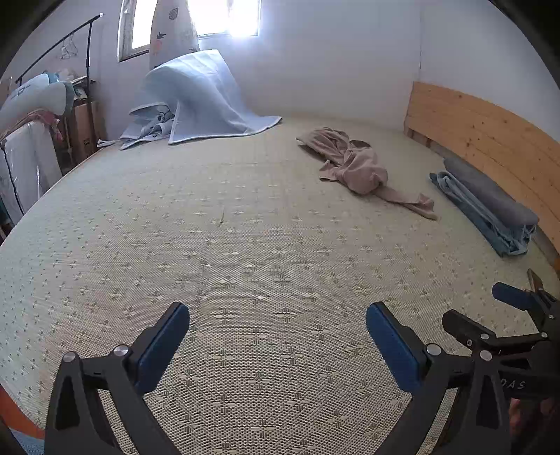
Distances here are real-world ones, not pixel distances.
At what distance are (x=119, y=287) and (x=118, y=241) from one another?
10.4 centimetres

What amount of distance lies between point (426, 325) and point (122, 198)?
595 millimetres

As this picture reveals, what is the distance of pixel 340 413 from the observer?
5.55 inches

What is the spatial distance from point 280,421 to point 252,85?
1.436 metres

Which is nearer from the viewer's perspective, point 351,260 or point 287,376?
point 287,376

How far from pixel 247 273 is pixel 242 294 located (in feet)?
0.100

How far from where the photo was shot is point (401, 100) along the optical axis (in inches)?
43.30

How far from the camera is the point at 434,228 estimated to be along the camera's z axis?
1.173 feet

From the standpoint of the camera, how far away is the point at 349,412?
5.53 inches

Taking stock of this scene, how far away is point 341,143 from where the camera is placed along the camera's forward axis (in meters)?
0.544

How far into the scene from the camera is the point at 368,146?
0.496 meters

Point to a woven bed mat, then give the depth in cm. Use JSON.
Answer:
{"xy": [265, 252], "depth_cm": 28.9}

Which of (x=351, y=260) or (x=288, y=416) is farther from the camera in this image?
(x=351, y=260)

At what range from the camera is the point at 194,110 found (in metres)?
0.794

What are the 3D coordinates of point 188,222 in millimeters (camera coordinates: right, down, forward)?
(-143, -33, 330)

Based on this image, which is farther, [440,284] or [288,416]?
[440,284]

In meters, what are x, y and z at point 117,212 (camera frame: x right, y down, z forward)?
(-0.322, -0.062, 0.347)

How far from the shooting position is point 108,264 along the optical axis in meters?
0.250
